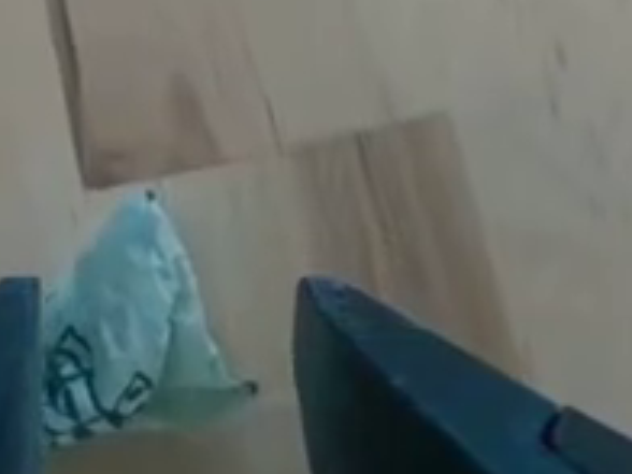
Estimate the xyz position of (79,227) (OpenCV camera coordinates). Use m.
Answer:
(-0.028, -0.001, 0.121)

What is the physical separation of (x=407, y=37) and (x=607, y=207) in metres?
0.029

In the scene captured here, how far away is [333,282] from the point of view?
0.374ft

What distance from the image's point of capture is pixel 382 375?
88mm

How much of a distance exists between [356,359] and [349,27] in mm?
49

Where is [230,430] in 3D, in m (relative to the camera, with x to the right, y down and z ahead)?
(-0.010, 0.021, 0.119)

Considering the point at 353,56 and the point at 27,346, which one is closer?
the point at 27,346

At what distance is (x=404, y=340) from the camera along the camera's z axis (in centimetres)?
9.4

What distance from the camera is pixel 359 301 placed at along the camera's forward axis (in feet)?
0.343

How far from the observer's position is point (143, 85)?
12.4 cm

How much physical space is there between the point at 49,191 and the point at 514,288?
0.053m

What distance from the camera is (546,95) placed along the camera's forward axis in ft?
0.413

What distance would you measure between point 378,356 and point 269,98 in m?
0.044

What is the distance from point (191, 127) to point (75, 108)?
0.047 feet

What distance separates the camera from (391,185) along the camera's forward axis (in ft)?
0.406

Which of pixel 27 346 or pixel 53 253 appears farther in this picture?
pixel 53 253

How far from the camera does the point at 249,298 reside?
121 millimetres

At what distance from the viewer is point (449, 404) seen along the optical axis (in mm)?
82

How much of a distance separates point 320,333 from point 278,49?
40 millimetres

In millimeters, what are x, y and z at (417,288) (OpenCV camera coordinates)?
(11, 6, 123)
